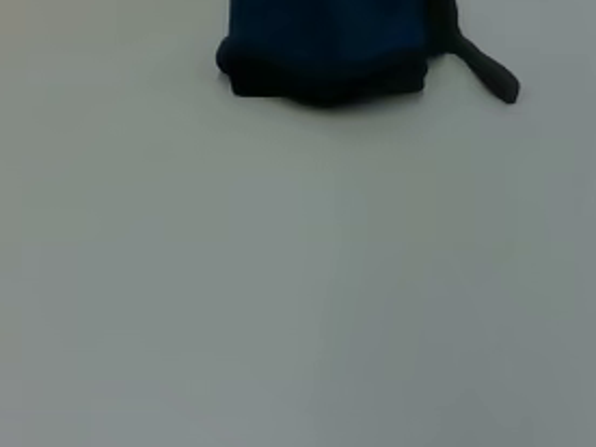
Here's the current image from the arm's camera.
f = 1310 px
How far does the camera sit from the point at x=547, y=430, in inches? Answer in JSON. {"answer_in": 19.8}
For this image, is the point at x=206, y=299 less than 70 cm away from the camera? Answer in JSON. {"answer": true}
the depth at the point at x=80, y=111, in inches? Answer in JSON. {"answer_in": 23.0}
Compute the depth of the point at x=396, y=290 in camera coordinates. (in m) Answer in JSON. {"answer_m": 0.535}
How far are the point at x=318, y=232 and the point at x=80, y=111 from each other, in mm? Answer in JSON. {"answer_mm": 123}
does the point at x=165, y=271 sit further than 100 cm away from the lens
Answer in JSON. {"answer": false}
